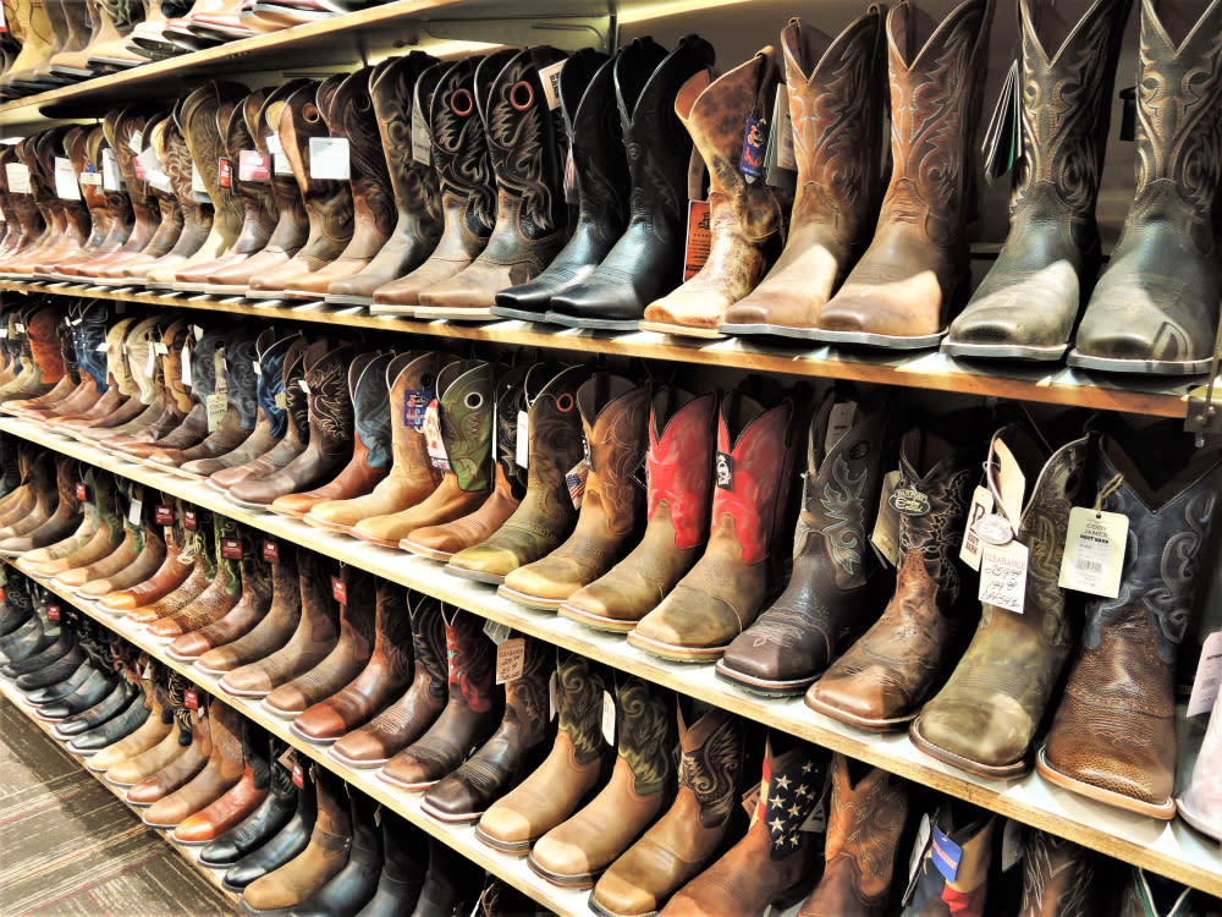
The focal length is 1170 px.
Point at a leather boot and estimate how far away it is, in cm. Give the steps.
Position in the image: (820, 558)
Opposite edges: (779, 695), (869, 404)
Span in pixels = √((869 − 779)² + (695 − 404)²) = 305 px
True span ≈ 32.5 cm
Depth = focal length × true span / span in pixels = 1170 × 32.5 / 305 = 124.7 cm
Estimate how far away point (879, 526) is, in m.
1.23
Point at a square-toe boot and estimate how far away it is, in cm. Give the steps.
Position in the image: (1005, 637)
Opposite edges: (975, 772), (1061, 446)
Span in pixels = √((1061 − 975)² + (772 − 446)²) = 337 px
True span ≈ 31.3 cm
Depth = focal length × true span / span in pixels = 1170 × 31.3 / 337 = 108.7 cm
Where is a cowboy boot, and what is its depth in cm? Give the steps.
Position in the image: (648, 192)
Opposite edges: (614, 327), (682, 38)
Span in pixels = √((682 − 614)² + (327 − 38)²) = 297 px
True span ≈ 33.7 cm
Depth = focal length × true span / span in pixels = 1170 × 33.7 / 297 = 132.8 cm
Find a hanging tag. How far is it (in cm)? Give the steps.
Position in the image: (1094, 552)
Opposite edges: (1090, 593), (1100, 511)
Span in pixels = √((1100 − 1090)² + (593 − 511)²) = 83 px
True span ≈ 7.3 cm
Depth = focal length × true span / span in pixels = 1170 × 7.3 / 83 = 102.9 cm
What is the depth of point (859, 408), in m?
1.24
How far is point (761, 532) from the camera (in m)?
1.34
